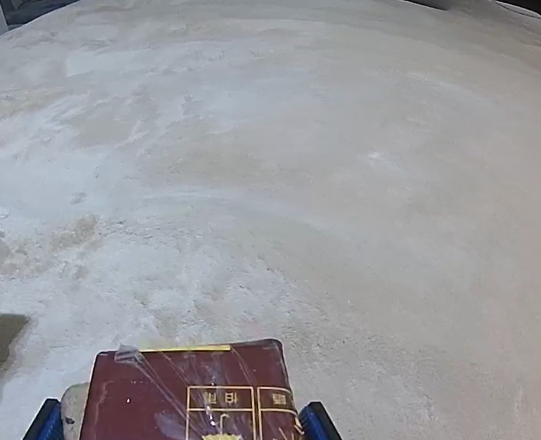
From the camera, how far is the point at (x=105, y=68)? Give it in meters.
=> Depth: 0.513 m.
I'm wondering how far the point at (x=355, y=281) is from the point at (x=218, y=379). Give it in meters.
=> Somewhere around 0.142 m.
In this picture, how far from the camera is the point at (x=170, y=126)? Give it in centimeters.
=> 36.1 cm or so.
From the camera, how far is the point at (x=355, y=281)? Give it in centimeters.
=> 23.2 cm.
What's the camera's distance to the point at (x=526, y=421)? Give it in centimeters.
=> Depth: 16.9 cm.
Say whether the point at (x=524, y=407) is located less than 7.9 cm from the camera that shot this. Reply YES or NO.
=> NO
